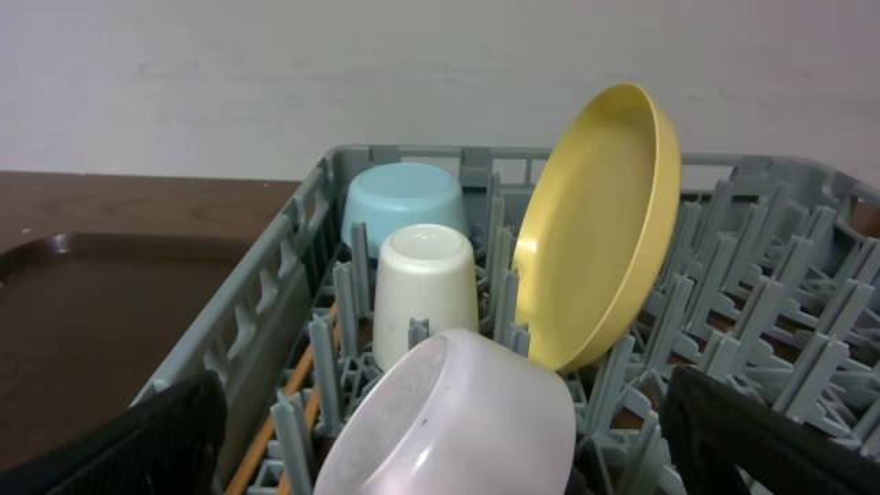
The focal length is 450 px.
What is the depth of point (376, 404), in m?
0.195
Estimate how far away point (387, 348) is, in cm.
28.7
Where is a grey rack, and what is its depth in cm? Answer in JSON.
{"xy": [759, 315], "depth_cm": 28.8}
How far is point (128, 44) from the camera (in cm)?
55.8
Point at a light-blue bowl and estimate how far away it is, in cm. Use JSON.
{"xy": [404, 194], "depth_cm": 36.6}
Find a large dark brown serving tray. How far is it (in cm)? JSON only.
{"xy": [105, 293], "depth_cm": 40.2}
